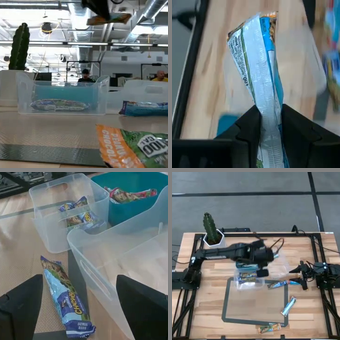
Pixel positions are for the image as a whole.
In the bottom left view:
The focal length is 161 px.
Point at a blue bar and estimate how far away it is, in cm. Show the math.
Position in the image: (67, 298)
Endpoints: (53, 302), (75, 291)
Apparent size = √((75 - 53)² + (302 - 291)²) = 25 px
True size ≈ 3.1 cm
Depth = focal length × true size / apparent size = 161 × 3.1 / 25 = 20.0 cm
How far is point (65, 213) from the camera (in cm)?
25.1
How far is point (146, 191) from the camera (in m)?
0.339
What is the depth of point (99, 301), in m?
0.210
